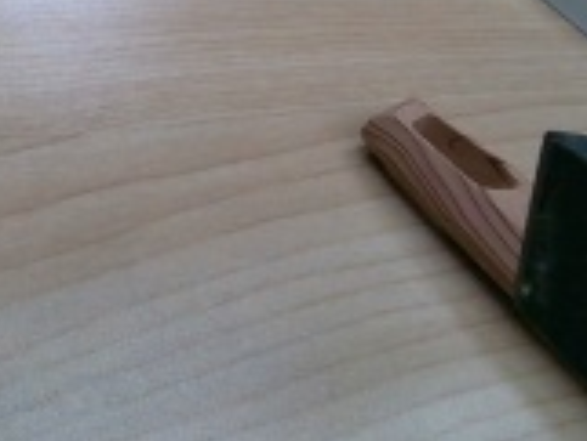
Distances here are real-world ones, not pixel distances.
From point column 74, row 78 to point column 67, row 162 it is 2.3 centimetres.
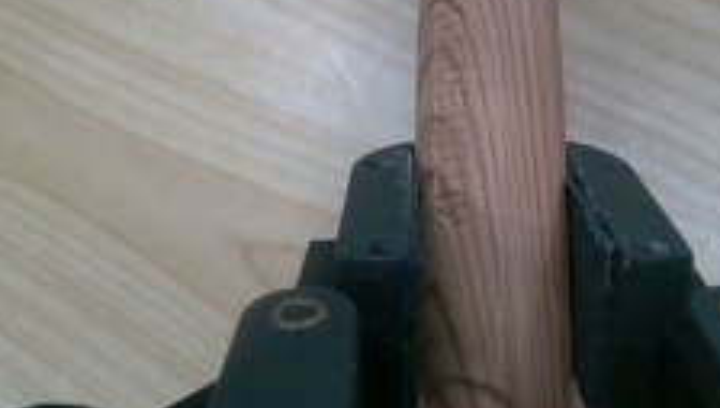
From point column 117, row 104 to point column 339, row 24 it is 5.2 centimetres.
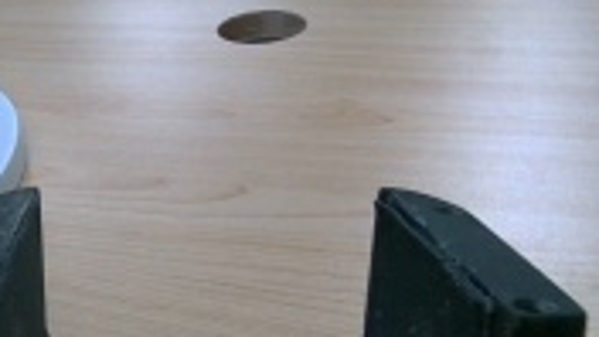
From point column 5, row 277 to point column 369, row 226 it is 19.0 centimetres.
